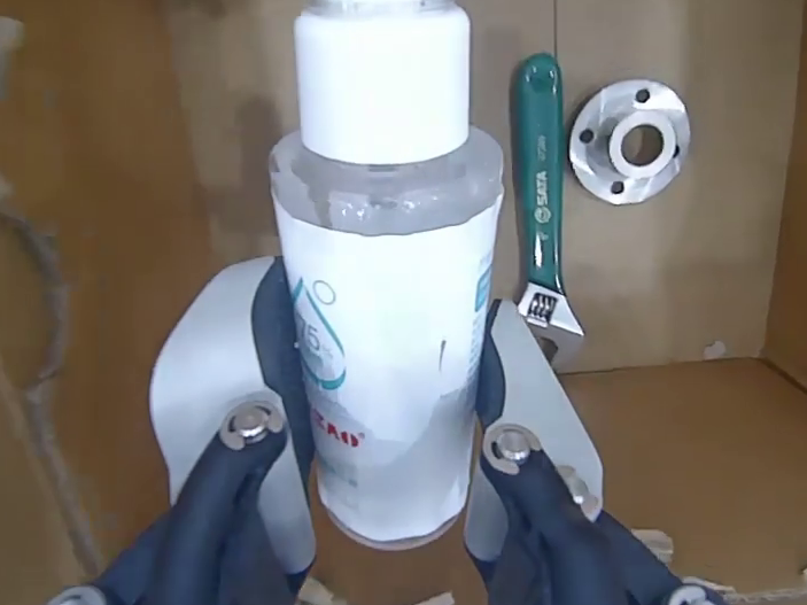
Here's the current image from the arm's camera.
### Edge to edge, how wide is the metal flange at (629, 146) (cm)?
Looks like 5.7 cm.

### Is the green-handled wrench at (540, 188) nearer the camera than the spray bottle at (380, 254), or is it the reverse?
The spray bottle.

### How far is the metal flange at (629, 146) from where the picture was taken (cm)?
That's 25.9 cm.

### Determine the distance from the spray bottle at (380, 254) to the metal flange at (629, 146). Answer in cm.
About 21.9 cm, straight-line.

